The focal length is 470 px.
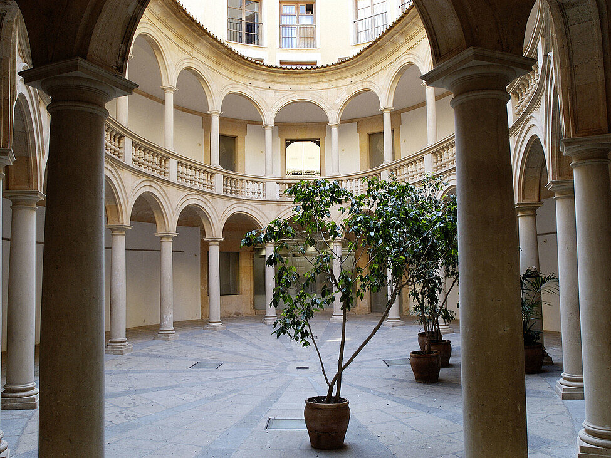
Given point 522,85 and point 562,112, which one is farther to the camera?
point 522,85

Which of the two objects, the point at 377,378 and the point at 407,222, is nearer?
the point at 407,222

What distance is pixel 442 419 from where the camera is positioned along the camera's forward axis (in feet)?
19.6

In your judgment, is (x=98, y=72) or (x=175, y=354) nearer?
(x=98, y=72)

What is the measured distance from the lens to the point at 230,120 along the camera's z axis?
68.5 ft

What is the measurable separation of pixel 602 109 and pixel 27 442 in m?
7.23

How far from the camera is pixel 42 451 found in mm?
3280

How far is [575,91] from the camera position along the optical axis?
4.73 meters

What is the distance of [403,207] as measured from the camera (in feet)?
20.3

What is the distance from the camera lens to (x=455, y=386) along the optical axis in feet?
24.9

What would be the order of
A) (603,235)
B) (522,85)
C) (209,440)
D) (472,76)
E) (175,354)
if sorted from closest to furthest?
(472,76) < (603,235) < (209,440) < (522,85) < (175,354)

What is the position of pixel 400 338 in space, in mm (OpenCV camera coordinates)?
(2658, 3060, 13161)

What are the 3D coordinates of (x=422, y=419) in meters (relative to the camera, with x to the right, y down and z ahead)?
(1.50, 2.43, 5.98)

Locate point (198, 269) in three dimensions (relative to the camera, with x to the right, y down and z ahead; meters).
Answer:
(-4.55, 1.74, 20.23)

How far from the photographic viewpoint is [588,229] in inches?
183

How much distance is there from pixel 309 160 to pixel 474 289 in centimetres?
1857

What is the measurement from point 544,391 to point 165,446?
540 centimetres

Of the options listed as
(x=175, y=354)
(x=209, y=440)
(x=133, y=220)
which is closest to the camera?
(x=209, y=440)

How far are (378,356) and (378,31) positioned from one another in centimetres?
1455

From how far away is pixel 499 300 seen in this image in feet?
10.4

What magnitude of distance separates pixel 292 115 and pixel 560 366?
15222 mm

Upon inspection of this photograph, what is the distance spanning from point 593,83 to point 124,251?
35.7 ft

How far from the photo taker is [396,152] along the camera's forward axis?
1993cm
